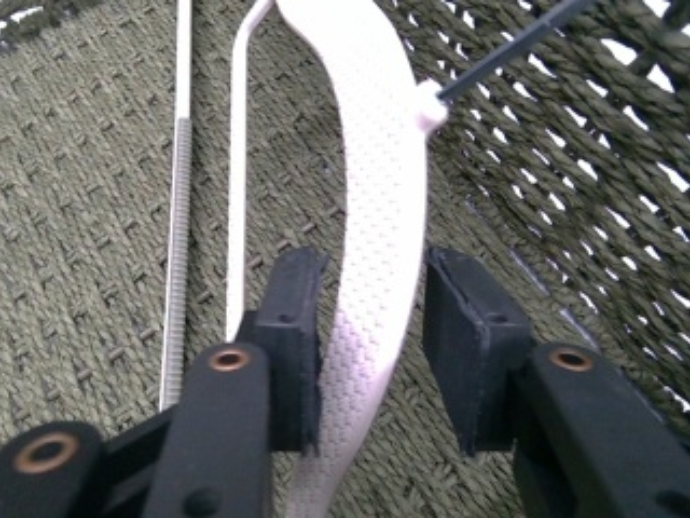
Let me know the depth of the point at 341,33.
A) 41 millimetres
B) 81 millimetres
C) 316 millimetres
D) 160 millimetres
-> B
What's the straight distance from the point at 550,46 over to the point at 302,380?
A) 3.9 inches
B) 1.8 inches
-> A
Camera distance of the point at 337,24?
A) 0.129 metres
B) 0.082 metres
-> B
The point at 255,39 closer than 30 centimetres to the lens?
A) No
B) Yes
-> B
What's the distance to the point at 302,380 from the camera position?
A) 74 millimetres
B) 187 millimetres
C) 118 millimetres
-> A
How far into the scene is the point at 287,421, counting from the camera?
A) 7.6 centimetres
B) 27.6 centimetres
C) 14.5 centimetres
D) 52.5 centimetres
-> A
